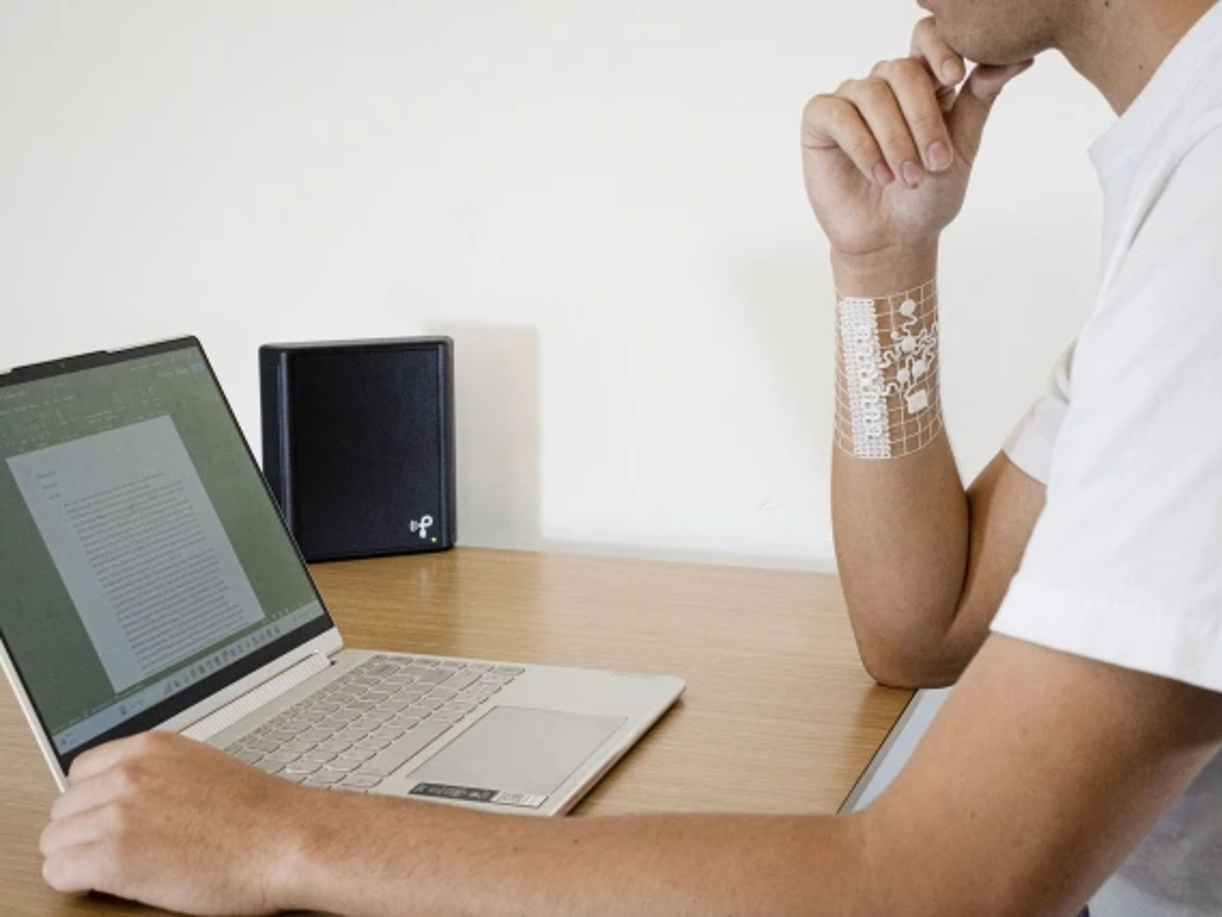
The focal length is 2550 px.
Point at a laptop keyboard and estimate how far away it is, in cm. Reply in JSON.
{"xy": [371, 720], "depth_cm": 167.7}
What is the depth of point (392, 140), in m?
2.173
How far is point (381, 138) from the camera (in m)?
2.175
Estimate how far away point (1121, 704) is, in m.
1.333
